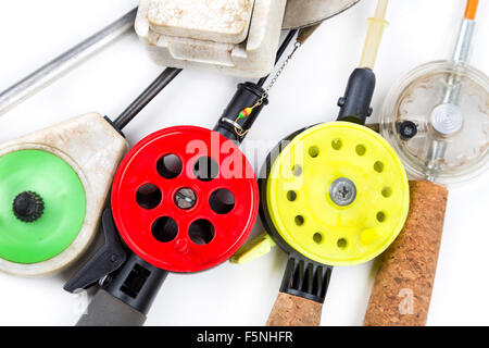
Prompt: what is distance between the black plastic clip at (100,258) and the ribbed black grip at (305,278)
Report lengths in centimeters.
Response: 9.1

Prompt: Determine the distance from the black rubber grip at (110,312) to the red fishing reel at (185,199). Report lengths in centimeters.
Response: 5.7

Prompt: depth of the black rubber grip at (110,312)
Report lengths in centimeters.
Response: 31.0

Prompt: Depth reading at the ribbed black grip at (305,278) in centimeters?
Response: 32.9

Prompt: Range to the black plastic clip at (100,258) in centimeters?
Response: 31.5

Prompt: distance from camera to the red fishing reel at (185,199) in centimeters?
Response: 31.4

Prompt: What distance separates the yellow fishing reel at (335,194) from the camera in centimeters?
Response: 32.4

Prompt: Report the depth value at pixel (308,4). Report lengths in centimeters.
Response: 33.4

